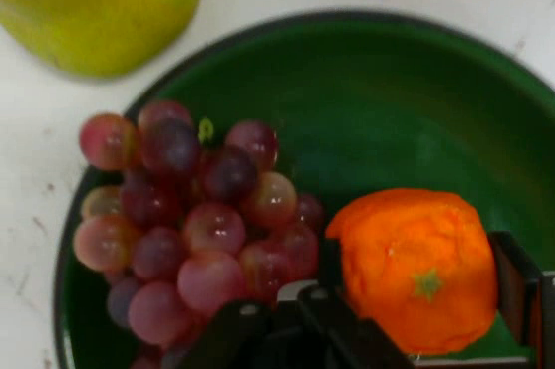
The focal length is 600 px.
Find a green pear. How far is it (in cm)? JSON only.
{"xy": [99, 9], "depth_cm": 21.1}
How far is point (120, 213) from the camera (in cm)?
21.2
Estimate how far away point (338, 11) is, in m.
0.226
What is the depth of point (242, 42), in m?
0.227
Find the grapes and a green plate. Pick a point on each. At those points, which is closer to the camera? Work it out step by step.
Grapes: pixel (189, 218), depth ≈ 20.0 cm
Green plate: pixel (447, 99), depth ≈ 23.4 cm
Depths: 20.0 < 23.4
Closer to the camera: grapes
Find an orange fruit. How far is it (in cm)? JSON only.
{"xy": [418, 268], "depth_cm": 17.6}
